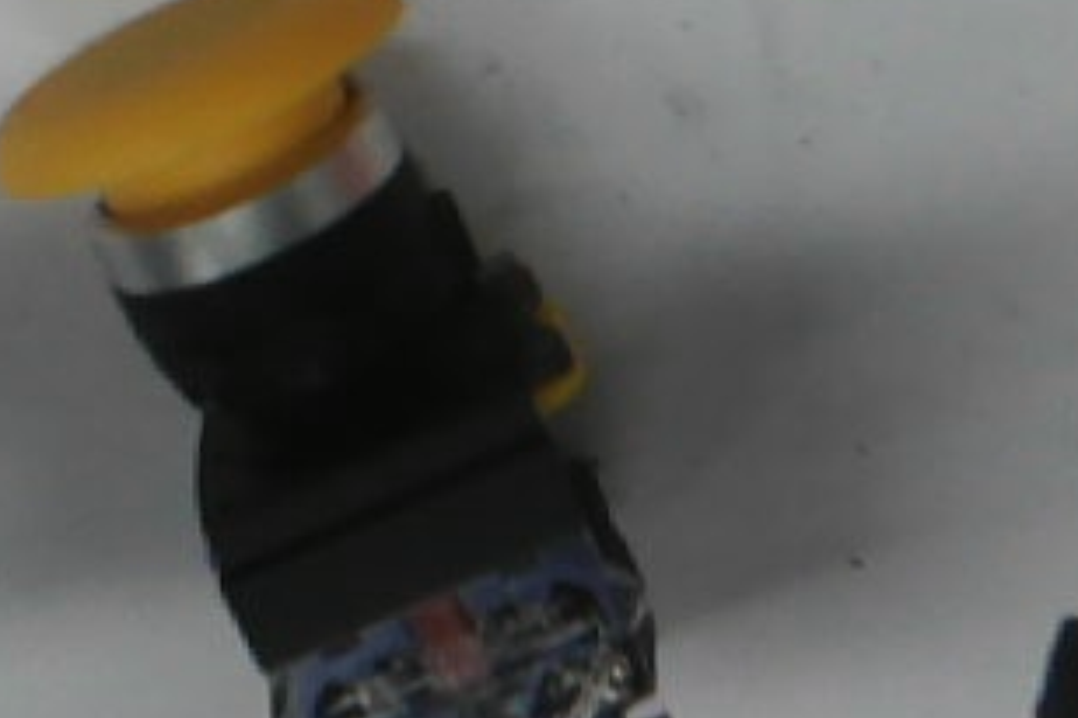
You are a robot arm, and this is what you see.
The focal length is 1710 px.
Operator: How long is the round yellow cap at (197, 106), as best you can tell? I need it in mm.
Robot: around 35 mm
